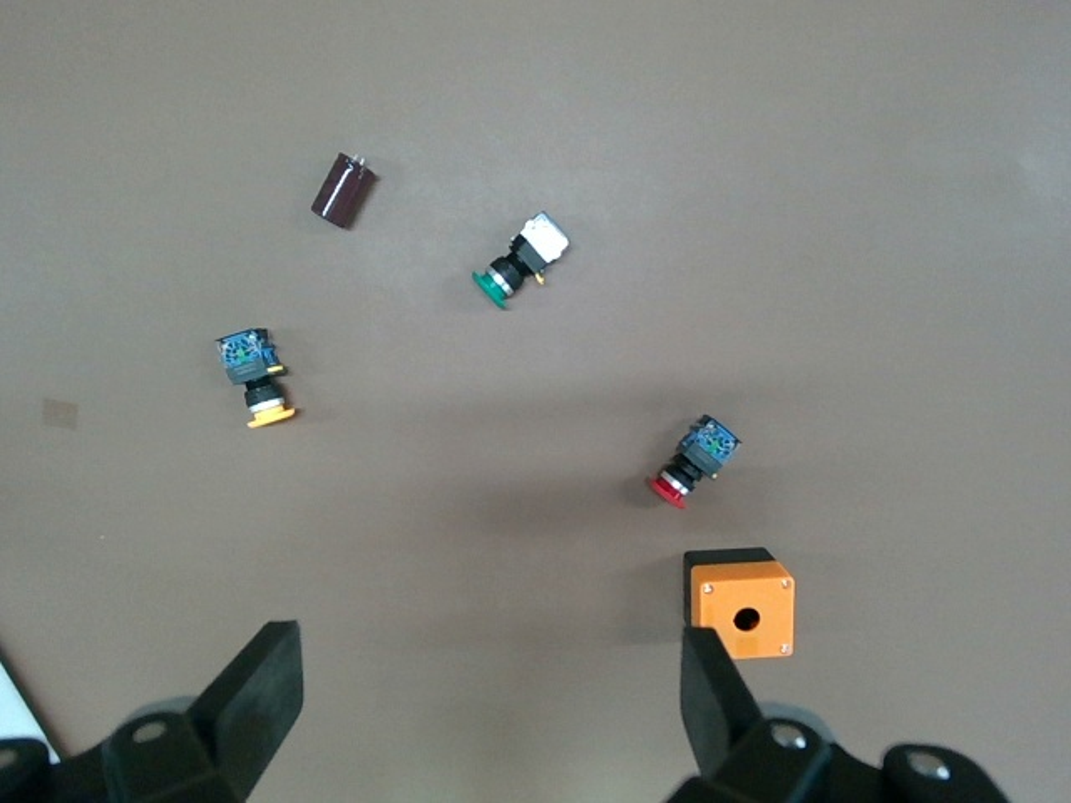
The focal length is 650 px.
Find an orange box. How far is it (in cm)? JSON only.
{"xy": [738, 604], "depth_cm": 52.7}
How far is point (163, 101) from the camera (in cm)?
51.4
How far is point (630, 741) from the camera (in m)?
0.62
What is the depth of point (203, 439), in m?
0.56
